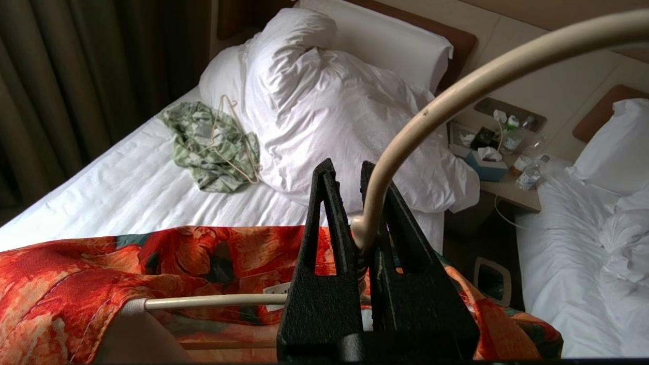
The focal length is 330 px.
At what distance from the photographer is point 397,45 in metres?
1.43

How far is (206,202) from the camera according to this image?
1.06 m

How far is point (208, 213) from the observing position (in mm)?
1037

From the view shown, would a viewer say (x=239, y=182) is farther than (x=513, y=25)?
No

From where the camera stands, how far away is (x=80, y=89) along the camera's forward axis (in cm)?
156.9

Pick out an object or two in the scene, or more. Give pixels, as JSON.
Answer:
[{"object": "hanger", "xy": [460, 89]}]

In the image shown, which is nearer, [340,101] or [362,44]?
[340,101]

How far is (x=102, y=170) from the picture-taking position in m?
1.05

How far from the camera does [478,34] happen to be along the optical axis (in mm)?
1465

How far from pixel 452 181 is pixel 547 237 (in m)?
0.56

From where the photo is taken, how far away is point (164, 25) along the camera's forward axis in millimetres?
1914

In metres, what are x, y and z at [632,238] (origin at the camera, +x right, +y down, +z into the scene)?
(1.125, 0.206, 1.203)

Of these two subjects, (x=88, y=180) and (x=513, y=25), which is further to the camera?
(x=513, y=25)

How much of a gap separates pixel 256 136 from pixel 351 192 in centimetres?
38.0

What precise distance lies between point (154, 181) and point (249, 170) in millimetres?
299

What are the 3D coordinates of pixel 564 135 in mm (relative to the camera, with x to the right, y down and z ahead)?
(1229, -240, 1694)

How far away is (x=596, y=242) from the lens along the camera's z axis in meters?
1.31

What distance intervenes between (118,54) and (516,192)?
83.21 inches
